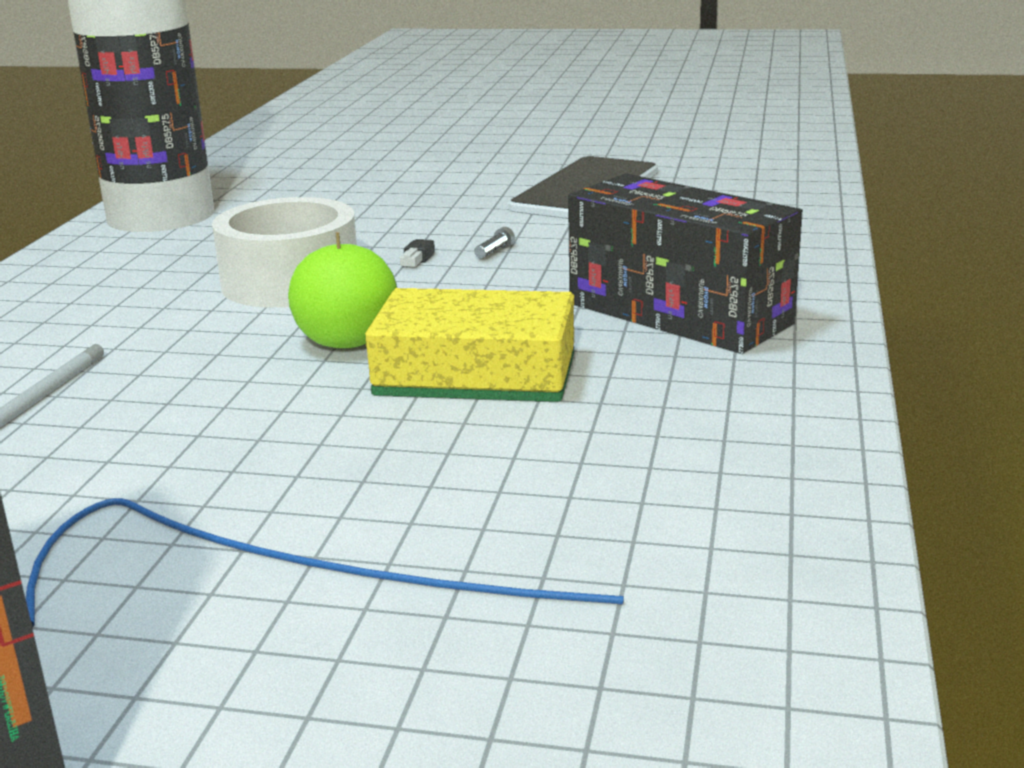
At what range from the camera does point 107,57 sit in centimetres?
96.2

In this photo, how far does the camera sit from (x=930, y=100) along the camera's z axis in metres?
4.577

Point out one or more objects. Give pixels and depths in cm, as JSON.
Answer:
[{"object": "box", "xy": [685, 260], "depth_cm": 76.6}]

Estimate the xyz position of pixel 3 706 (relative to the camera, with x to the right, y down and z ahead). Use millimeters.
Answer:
(-159, 101, 394)

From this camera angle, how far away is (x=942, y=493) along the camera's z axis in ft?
6.770

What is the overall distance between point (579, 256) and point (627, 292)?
0.043 metres

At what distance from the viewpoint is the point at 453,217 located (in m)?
1.029

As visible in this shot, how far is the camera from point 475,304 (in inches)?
29.21

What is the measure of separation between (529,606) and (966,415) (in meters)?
1.960

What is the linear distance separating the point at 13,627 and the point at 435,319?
1.214ft

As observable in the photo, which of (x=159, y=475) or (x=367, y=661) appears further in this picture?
(x=159, y=475)

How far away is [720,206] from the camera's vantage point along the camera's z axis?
77.8 centimetres

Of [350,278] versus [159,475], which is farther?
[350,278]

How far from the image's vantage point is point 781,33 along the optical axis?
1.736 m

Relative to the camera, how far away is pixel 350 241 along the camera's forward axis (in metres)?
0.876

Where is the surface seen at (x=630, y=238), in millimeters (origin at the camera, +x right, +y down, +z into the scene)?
(74, -91, 790)

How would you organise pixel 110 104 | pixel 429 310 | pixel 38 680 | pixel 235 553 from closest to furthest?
pixel 38 680 < pixel 235 553 < pixel 429 310 < pixel 110 104

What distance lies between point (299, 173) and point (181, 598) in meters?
0.683
